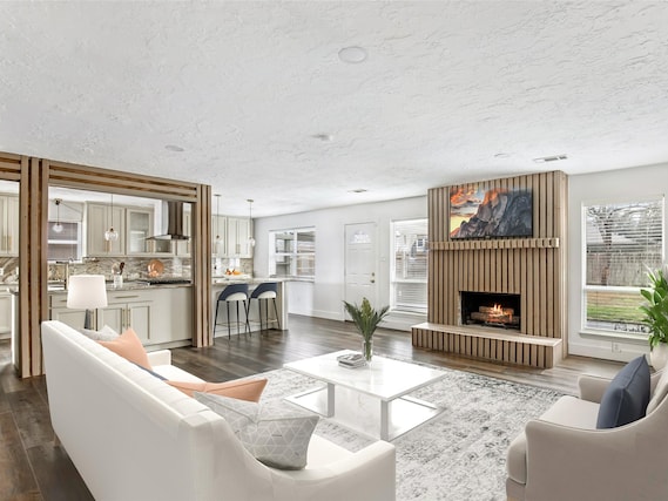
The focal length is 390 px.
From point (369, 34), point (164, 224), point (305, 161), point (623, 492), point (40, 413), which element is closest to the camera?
point (623, 492)

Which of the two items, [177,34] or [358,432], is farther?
[358,432]

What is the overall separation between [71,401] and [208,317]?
12.8 ft

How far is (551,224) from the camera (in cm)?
509

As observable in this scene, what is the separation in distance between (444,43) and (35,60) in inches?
94.4

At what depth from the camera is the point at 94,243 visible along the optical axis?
7.68 m

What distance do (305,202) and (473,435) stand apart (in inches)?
226

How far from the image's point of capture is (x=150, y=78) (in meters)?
2.62

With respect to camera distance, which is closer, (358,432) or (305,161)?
(358,432)

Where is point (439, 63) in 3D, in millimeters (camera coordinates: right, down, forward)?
(644, -1134, 2367)

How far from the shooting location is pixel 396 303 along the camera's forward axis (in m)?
7.51

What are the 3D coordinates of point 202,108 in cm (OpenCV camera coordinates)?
(-103, -112, 313)

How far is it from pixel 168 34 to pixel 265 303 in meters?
5.63

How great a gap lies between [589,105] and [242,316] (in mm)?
5960

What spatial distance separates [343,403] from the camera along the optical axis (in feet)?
11.9

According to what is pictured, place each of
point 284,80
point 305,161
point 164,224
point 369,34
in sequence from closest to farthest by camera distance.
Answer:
point 369,34
point 284,80
point 305,161
point 164,224

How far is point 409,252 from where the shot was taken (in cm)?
732

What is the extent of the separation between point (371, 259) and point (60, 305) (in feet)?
16.6

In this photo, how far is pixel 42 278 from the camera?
4632mm

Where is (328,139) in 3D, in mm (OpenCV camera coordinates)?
(-54, -1087, 3836)

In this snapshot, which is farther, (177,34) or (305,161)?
(305,161)

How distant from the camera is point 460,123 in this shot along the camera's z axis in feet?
11.0

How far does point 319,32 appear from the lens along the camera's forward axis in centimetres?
208
